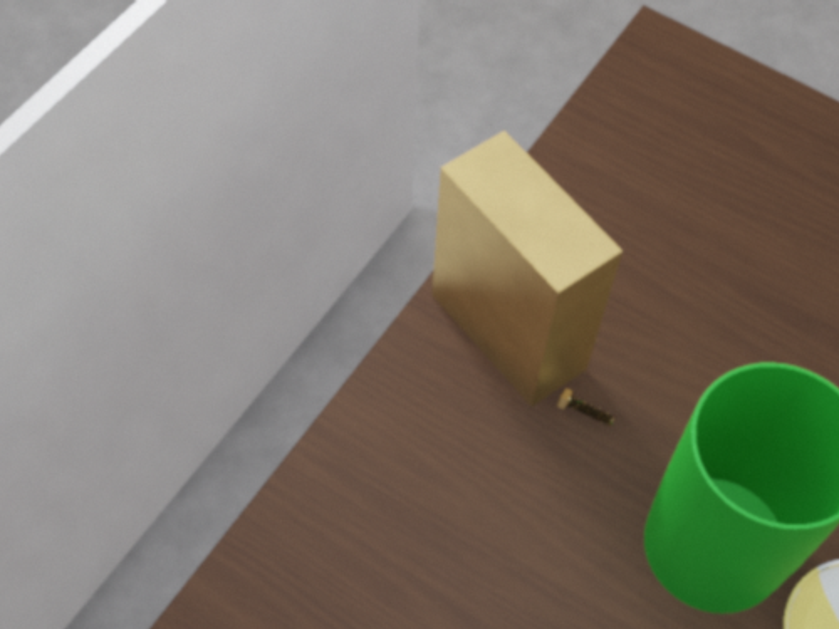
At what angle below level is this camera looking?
58°.
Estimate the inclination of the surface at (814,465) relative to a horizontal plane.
89°.
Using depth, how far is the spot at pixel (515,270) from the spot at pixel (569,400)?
17.0 centimetres.
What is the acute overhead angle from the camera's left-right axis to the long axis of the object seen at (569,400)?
29°.
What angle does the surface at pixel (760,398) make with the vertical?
0°.
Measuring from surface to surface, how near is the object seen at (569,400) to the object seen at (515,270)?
0.7 centimetres.
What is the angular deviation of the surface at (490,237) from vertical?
0°.
